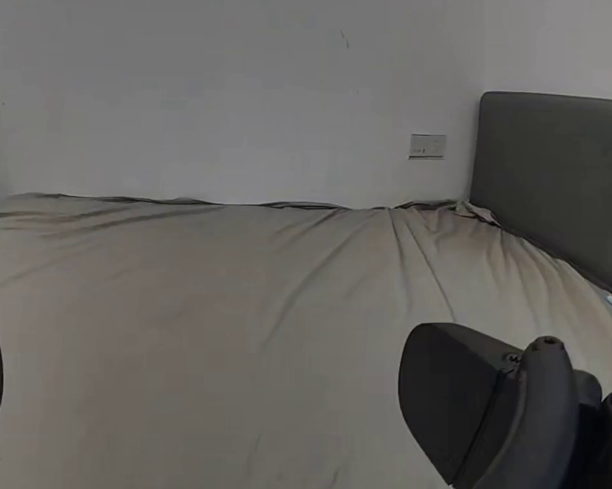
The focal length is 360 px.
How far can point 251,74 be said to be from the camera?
118.3 centimetres

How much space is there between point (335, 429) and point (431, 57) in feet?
4.48

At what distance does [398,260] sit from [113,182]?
3.464 ft

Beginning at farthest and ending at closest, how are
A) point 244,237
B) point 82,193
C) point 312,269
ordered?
point 82,193 > point 244,237 > point 312,269

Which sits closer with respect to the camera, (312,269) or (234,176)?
(312,269)

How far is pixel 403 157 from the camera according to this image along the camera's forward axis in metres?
1.45

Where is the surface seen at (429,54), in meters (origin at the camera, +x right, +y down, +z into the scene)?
(0.543, -0.720, 1.299)

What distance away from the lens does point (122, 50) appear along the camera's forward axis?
3.396ft

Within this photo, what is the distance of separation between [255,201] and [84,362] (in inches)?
38.09

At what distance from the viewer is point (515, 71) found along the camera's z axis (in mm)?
1238

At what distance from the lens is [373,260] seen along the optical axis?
1.03m

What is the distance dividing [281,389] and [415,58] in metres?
1.29

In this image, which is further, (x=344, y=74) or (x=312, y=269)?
(x=344, y=74)

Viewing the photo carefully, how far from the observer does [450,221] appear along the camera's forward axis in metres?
1.38

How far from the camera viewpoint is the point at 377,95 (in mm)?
1321

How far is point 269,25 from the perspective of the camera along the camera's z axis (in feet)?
3.68

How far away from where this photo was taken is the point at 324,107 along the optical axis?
129.5 cm

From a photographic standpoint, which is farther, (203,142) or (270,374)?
(203,142)

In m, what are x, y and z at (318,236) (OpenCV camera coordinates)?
(0.039, -0.023, 1.154)

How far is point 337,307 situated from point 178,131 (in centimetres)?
86.9

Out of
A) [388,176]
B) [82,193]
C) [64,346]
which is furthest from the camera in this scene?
[388,176]

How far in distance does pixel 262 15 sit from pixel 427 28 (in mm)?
682

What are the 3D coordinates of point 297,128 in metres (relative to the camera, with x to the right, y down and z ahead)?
(-0.023, -0.430, 1.304)
